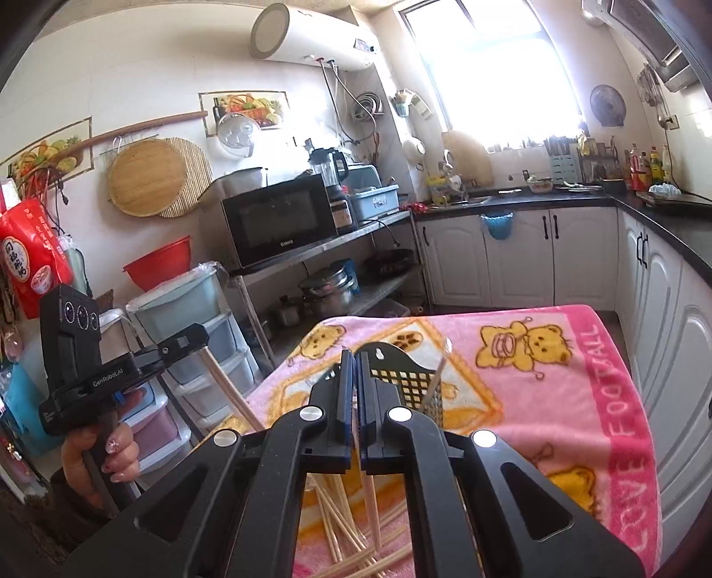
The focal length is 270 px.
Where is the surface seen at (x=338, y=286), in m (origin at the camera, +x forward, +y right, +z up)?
(1.204, -0.064, 0.027)

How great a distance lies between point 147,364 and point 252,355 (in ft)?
3.188

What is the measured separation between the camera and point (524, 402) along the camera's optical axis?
0.353m

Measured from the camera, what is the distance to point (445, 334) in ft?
2.055

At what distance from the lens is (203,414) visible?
837 mm

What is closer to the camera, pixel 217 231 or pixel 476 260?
pixel 217 231

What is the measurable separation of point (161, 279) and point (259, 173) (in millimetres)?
531

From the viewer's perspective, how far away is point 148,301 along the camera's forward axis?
65.8 cm

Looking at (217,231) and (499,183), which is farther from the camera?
(499,183)

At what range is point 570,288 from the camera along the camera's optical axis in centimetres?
117.0

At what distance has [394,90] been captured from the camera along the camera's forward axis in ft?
5.569

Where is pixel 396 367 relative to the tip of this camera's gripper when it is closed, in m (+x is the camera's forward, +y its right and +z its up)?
(0.240, 0.059, -0.067)

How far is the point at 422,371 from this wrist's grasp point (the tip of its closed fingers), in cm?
24.9

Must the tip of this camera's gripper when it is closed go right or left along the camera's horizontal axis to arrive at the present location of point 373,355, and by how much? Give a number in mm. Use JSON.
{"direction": "right", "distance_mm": 27}

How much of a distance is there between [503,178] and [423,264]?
3.006ft

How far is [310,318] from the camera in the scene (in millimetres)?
1317

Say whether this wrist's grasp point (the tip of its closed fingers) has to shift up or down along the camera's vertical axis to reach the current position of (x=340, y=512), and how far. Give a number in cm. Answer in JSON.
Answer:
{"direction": "down", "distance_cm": 24.8}

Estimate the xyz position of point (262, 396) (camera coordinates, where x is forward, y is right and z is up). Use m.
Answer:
(0.584, -0.214, -0.245)

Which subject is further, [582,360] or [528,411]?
[582,360]

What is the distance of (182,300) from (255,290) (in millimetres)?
572

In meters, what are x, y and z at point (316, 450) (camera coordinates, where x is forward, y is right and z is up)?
(0.066, -0.010, -0.044)

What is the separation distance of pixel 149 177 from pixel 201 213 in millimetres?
316

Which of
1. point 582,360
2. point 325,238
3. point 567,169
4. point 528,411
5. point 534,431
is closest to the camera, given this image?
point 534,431

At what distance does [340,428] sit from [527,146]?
6.993 ft

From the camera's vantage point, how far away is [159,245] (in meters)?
0.948

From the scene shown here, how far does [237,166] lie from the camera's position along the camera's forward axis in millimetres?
1201

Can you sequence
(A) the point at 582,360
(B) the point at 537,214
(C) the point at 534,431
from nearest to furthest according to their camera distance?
1. (C) the point at 534,431
2. (A) the point at 582,360
3. (B) the point at 537,214
